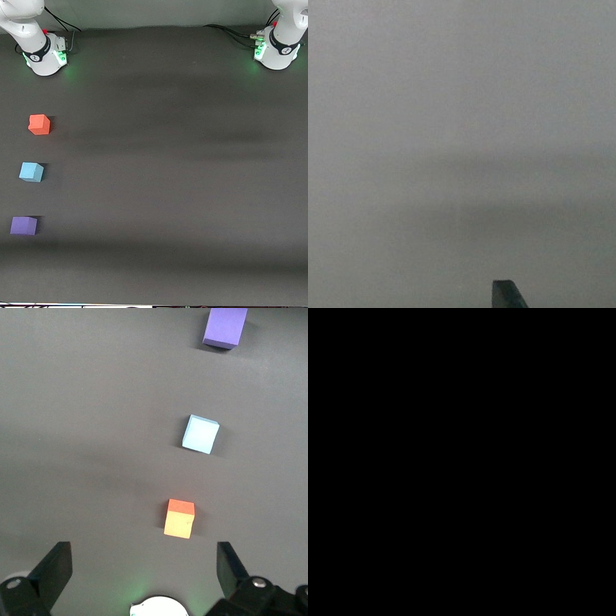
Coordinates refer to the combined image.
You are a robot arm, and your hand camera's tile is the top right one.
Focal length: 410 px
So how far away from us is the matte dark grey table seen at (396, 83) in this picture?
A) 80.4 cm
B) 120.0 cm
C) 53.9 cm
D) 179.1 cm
C
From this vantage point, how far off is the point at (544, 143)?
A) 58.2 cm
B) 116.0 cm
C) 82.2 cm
A
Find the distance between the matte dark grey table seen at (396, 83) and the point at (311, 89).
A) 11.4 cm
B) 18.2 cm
A
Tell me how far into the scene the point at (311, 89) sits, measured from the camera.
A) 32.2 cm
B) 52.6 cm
B
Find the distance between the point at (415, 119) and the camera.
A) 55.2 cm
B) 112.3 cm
A
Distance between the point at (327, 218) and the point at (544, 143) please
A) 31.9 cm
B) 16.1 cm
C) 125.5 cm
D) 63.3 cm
A
